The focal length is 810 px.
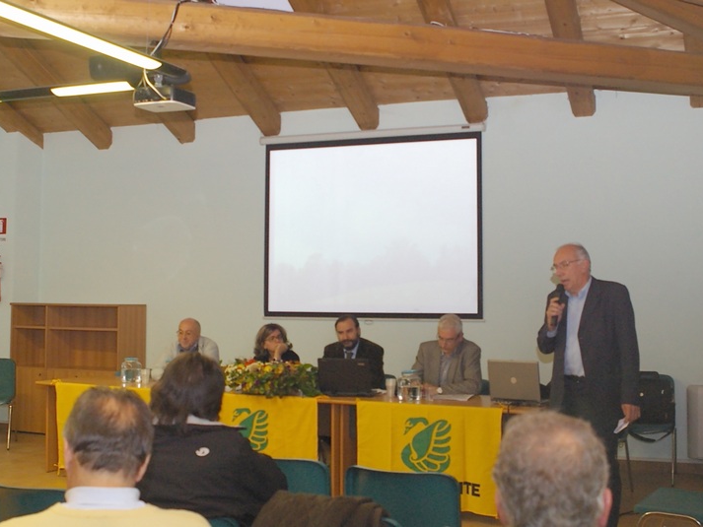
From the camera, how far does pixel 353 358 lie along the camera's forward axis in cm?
629

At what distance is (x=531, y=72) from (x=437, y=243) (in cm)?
243

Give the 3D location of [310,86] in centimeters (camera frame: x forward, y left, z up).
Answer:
(783, 40, 172)

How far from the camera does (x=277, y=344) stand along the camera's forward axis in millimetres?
6482

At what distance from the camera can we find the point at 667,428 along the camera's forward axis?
6.55 m

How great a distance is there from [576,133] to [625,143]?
0.44 metres

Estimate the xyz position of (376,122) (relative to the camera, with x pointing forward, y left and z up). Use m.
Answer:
(7.94, -0.24, 1.39)

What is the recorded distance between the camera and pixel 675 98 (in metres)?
7.09

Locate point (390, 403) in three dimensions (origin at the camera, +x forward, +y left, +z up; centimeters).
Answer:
(542, -26, -94)

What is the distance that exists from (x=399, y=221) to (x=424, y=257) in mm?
440

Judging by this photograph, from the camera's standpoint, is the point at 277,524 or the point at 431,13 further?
the point at 431,13

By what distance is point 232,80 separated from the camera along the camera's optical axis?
24.8 feet

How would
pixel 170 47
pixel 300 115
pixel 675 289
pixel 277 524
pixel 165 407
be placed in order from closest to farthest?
1. pixel 277 524
2. pixel 165 407
3. pixel 170 47
4. pixel 675 289
5. pixel 300 115

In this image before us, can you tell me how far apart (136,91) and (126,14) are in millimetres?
504

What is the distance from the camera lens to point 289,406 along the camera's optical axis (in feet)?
18.5

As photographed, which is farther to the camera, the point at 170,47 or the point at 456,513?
the point at 170,47

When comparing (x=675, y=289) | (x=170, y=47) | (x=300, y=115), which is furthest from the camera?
(x=300, y=115)

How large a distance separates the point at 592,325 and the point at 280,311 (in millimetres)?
4419

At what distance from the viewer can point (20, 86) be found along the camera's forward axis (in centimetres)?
844

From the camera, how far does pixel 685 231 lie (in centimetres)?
705

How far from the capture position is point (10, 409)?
8175 mm

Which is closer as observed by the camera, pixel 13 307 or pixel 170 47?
pixel 170 47

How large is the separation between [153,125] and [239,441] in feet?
21.8
